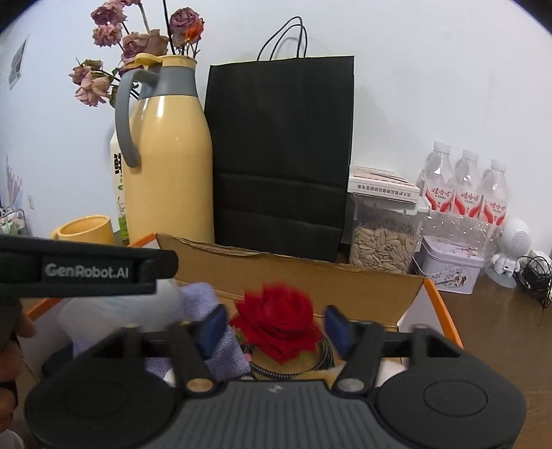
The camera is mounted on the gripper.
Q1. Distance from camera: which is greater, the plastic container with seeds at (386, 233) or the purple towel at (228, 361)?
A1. plastic container with seeds

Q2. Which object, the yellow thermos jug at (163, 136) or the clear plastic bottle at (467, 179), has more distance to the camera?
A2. clear plastic bottle

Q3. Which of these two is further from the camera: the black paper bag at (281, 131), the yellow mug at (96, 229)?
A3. black paper bag

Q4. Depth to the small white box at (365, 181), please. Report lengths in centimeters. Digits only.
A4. 30.6

